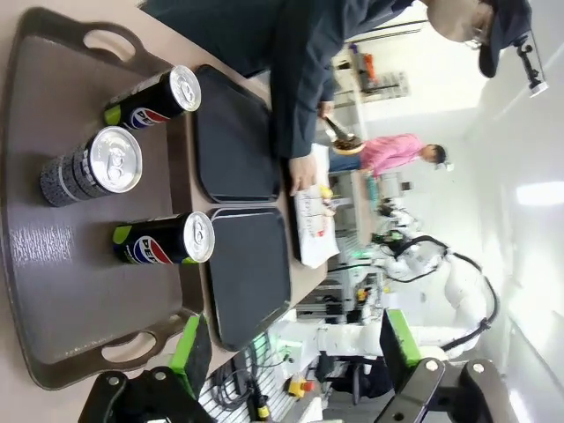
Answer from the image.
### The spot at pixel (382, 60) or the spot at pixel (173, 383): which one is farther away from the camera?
spot at pixel (382, 60)

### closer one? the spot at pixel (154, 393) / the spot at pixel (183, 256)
spot at pixel (154, 393)

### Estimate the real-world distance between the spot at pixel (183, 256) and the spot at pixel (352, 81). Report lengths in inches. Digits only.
129.9

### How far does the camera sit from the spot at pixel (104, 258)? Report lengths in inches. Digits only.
12.9

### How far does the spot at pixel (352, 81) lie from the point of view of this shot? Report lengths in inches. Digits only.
123.4

